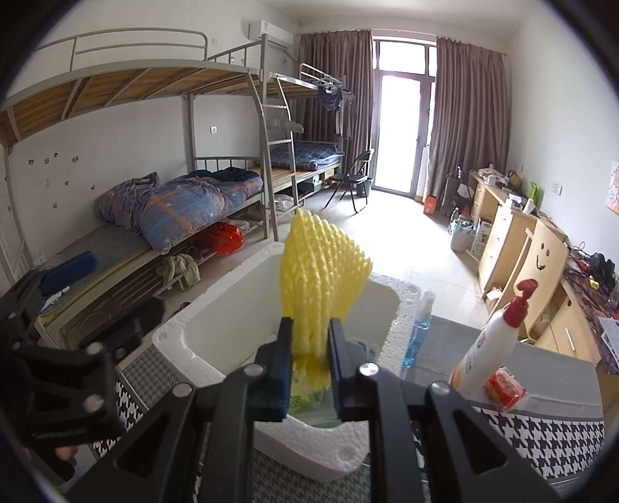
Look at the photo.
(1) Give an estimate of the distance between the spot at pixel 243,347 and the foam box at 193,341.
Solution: 8 centimetres
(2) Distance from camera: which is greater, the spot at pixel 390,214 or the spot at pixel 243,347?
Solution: the spot at pixel 390,214
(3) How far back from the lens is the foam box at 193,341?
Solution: 18 centimetres
